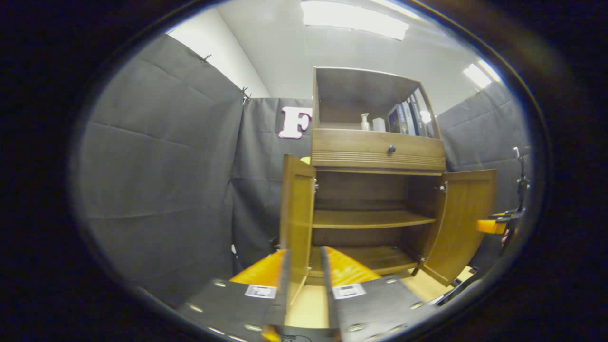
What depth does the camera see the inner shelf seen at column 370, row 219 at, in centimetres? 58.8 centimetres.
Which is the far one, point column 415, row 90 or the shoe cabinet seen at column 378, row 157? Point column 415, row 90.
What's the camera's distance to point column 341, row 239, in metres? 0.867 metres.
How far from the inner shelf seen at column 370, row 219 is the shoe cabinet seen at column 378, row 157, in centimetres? 30.5 centimetres.
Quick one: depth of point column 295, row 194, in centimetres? 30.1 centimetres.
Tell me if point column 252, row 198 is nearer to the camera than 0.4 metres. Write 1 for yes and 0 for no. 0
